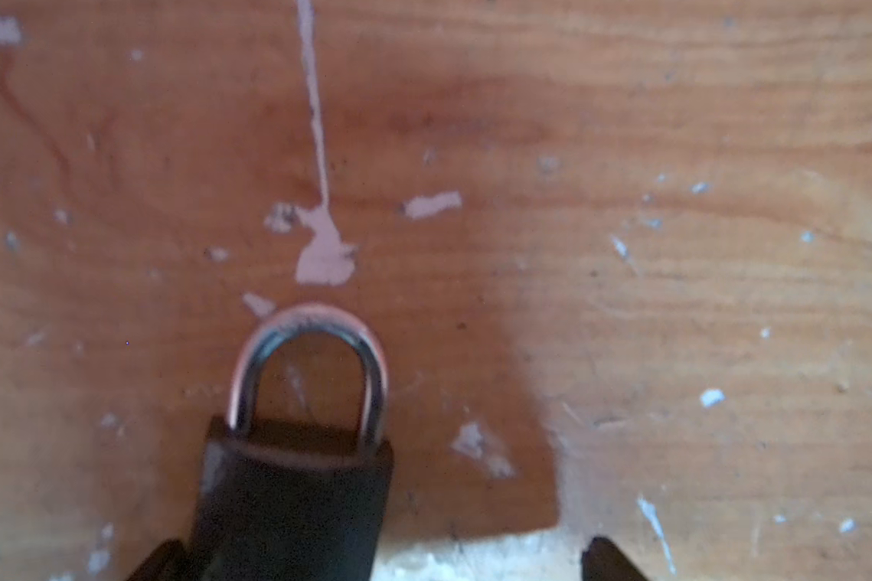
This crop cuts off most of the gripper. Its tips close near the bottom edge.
Query: Where does the dark padlock sit, left or right, with respect to the gripper?
Result: I'm going with left.
